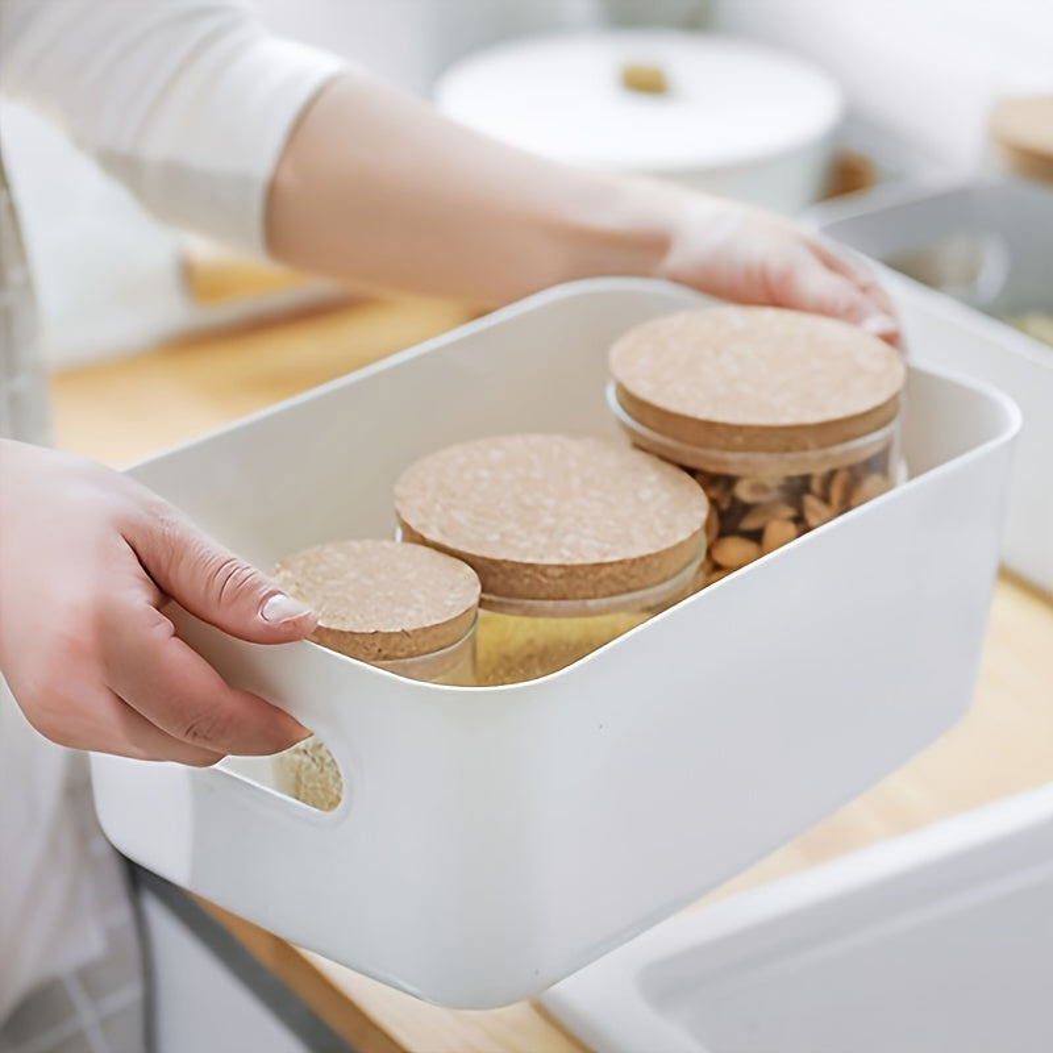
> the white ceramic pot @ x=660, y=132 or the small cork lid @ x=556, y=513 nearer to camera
the small cork lid
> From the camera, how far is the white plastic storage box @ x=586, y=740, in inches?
25.8 in
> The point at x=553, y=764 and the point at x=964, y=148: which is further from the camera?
the point at x=964, y=148
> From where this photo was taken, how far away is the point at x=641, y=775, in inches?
26.7 in
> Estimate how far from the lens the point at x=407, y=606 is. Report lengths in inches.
27.3 in
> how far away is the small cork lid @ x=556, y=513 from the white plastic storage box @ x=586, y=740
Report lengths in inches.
4.1 in
